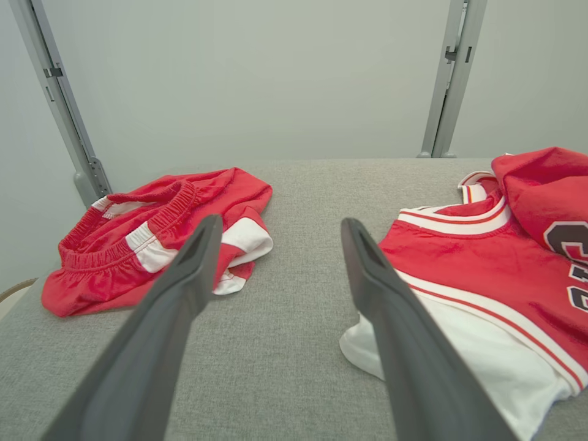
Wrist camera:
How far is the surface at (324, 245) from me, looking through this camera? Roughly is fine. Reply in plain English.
Depth: 12 inches.
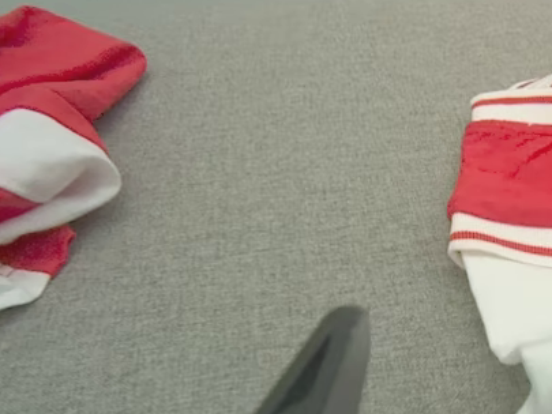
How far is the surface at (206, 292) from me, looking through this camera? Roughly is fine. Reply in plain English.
Depth: 9 inches.
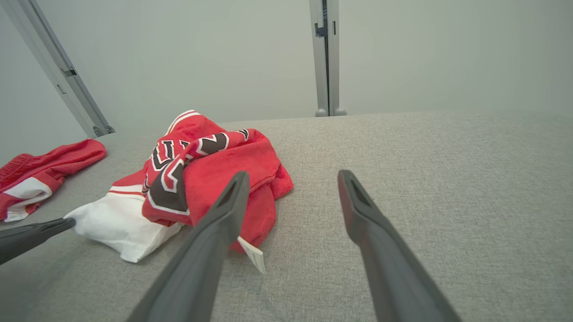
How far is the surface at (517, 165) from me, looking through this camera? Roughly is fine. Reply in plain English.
Depth: 10 inches.
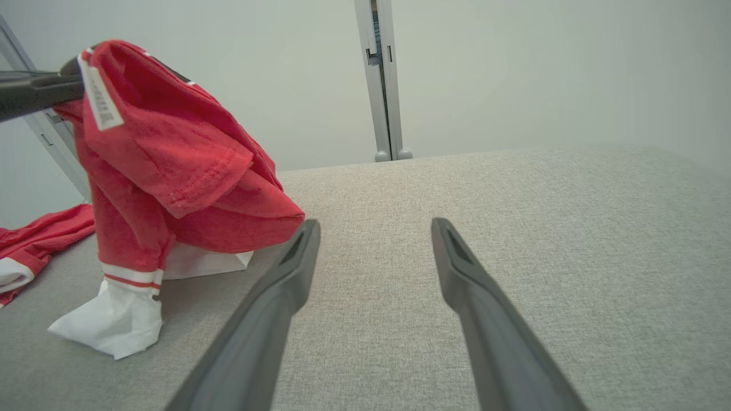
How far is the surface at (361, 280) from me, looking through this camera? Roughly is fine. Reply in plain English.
Depth: 10 inches.
